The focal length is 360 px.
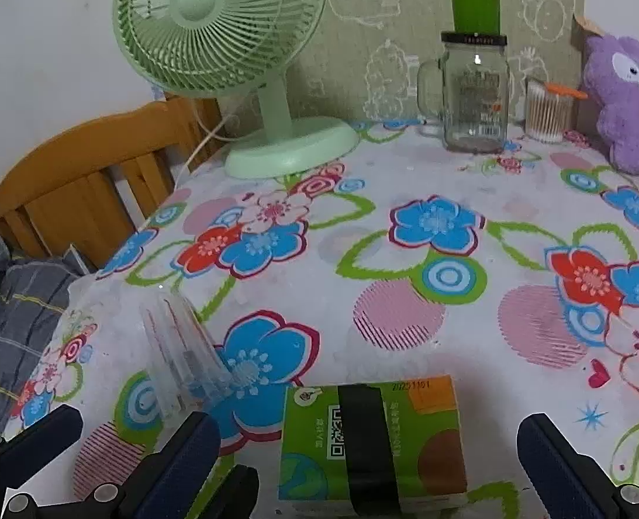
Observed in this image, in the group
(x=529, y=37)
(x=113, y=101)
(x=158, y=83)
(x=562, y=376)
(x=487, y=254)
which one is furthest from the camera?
(x=113, y=101)

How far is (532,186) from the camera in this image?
29.4 cm

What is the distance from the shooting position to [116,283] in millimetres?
298

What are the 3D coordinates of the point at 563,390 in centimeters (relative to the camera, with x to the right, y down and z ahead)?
(11.9, 6.1, 13.8)

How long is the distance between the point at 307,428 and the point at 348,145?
1.158 feet

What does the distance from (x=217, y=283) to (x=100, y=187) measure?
583mm

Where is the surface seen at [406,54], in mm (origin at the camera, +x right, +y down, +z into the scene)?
(109, -293, 438)

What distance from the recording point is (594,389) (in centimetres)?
13.3

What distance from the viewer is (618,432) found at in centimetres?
11.1

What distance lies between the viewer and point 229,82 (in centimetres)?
31.7

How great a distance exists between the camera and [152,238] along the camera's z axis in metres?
0.35

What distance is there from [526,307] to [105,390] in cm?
27.4

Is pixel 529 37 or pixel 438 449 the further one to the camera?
pixel 529 37

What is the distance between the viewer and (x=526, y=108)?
39.3 centimetres

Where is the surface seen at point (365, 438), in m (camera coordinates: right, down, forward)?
(0.016, 0.067, 0.122)

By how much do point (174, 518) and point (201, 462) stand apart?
0.02m

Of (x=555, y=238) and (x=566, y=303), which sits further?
(x=555, y=238)

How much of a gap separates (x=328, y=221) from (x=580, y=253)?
0.20 meters

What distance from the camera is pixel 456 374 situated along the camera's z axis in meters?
0.16

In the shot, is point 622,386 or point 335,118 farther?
point 335,118

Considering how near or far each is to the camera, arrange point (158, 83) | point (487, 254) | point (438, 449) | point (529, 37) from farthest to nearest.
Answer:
point (529, 37) → point (158, 83) → point (487, 254) → point (438, 449)

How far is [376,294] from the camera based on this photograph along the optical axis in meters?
0.22

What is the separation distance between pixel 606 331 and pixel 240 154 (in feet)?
1.36
